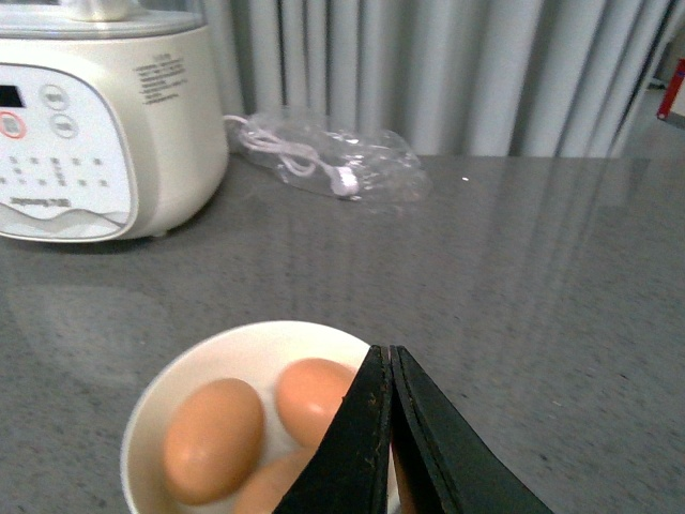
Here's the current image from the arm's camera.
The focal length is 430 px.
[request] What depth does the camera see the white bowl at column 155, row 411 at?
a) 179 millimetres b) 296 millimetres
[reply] a) 179 millimetres
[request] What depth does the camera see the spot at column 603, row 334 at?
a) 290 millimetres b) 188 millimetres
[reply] a) 290 millimetres
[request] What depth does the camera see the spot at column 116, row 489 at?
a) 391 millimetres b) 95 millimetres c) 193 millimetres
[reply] c) 193 millimetres
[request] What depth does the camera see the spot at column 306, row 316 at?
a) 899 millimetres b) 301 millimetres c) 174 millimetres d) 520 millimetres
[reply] b) 301 millimetres
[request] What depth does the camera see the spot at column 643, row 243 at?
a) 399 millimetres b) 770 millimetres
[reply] a) 399 millimetres
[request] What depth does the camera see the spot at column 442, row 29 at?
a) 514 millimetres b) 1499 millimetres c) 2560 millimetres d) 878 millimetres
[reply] a) 514 millimetres
